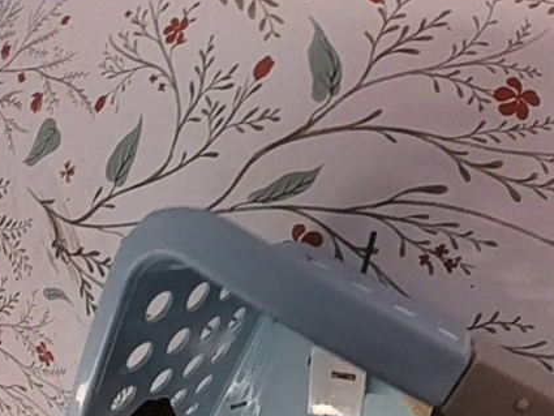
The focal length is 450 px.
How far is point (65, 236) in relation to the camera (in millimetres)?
204

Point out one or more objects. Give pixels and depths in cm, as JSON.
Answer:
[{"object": "small white tag", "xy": [335, 382], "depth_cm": 14.7}]

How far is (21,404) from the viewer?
228 millimetres

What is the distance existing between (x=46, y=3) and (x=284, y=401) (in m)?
0.240

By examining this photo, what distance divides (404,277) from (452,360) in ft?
0.267

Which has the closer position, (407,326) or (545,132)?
(407,326)

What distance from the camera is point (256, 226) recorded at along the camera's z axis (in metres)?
0.164

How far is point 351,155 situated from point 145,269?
8.9 centimetres

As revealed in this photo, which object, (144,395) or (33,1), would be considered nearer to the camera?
(144,395)

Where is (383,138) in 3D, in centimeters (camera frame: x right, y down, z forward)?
(3.6, -2.3, 14.6)

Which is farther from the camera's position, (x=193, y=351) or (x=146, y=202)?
(x=146, y=202)

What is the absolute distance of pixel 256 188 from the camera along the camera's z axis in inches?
6.46

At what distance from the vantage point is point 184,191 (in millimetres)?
176

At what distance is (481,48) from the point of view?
13.2cm

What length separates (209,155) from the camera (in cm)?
17.2

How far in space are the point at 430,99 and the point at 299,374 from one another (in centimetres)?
10.7

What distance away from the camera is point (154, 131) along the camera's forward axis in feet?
0.597

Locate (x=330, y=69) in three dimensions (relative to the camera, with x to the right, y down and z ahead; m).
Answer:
(0.019, -0.049, 0.153)
